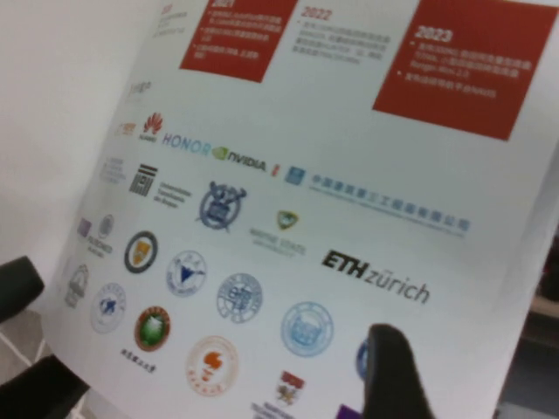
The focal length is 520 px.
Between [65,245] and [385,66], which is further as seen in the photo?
[65,245]

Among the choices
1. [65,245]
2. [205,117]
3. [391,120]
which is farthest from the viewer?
[65,245]

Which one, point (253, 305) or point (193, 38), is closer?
point (253, 305)

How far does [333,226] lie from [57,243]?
0.17 m

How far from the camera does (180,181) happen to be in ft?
0.75

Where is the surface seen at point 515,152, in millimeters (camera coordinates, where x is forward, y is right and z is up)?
(171, 77, 23)

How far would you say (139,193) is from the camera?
9.53 inches

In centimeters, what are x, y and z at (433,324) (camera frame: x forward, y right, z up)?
(17.4, 5.2, -3.3)

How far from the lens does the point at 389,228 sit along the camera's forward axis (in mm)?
184

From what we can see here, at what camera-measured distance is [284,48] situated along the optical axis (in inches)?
8.45

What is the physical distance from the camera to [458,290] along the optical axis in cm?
17.2

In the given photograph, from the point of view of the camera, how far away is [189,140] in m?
0.23

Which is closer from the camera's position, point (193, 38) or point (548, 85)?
point (548, 85)

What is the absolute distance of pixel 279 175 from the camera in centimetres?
20.7

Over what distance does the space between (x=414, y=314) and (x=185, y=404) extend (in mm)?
99

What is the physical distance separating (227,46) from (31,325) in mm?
213

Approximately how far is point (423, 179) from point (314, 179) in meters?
0.04

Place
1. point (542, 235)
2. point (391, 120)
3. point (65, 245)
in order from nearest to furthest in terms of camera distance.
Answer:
1. point (542, 235)
2. point (391, 120)
3. point (65, 245)

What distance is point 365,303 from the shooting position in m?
0.18

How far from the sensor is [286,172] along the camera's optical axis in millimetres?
205

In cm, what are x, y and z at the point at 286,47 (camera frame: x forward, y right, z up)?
(21.4, 0.5, 7.2)

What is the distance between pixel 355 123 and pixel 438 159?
0.110ft

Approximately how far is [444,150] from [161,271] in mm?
126
